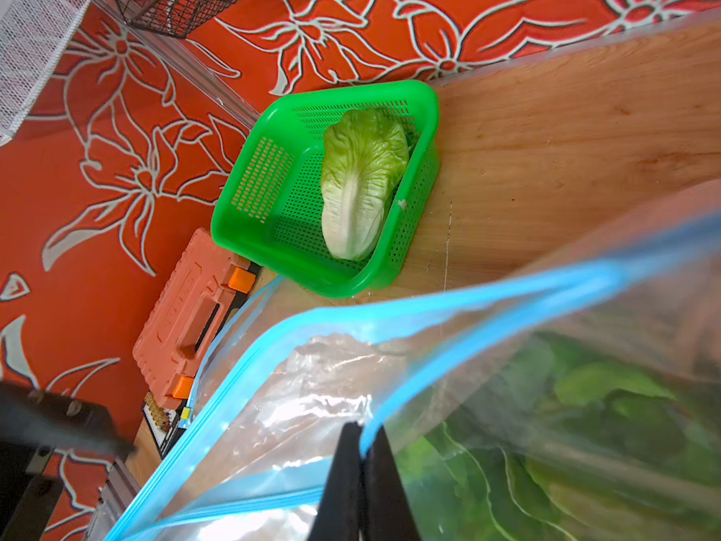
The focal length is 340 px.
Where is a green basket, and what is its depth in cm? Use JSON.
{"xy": [265, 221], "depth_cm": 63.7}
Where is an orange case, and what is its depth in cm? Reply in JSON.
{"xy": [189, 312], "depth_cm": 59.7}
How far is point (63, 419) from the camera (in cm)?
19.2
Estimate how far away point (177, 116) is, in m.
0.722
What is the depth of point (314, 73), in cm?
64.4
